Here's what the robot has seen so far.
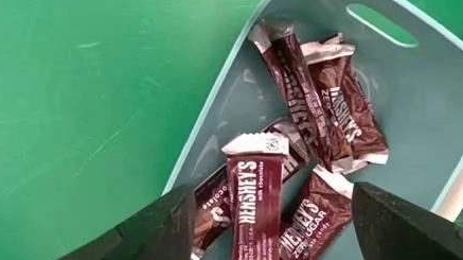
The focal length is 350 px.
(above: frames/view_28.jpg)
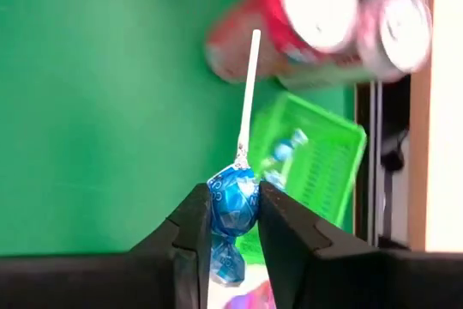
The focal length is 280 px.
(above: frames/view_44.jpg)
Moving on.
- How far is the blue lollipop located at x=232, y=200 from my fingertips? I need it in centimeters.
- 1.4 cm.
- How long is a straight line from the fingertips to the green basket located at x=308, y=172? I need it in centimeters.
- 24.1 cm.
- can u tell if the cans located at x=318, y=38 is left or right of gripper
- Right.
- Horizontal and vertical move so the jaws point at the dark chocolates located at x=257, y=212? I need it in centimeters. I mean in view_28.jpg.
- Left by 0.2 cm; down by 2.9 cm.
